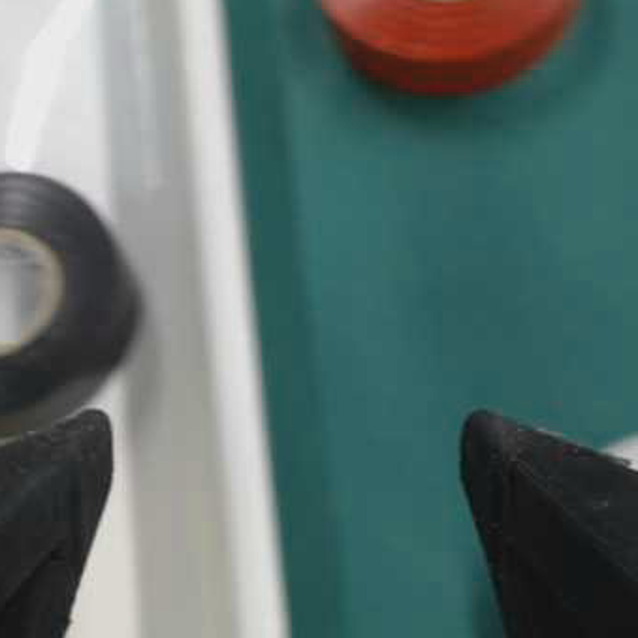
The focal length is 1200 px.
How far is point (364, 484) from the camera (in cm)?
30.2
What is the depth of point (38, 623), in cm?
13.9
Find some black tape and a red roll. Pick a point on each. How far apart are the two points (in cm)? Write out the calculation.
Black tape: at (83, 339), depth ≈ 30.6 cm
Red roll: at (463, 38), depth ≈ 31.8 cm
Gap in the image plane ≈ 12.8 cm
Depth gap = 31.8 − 30.6 = 1.2 cm
Distance = √(gap in the image plane² + depth gap²) = √(12.8² + 1.2²) = 12.9 cm
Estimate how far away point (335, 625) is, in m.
0.292
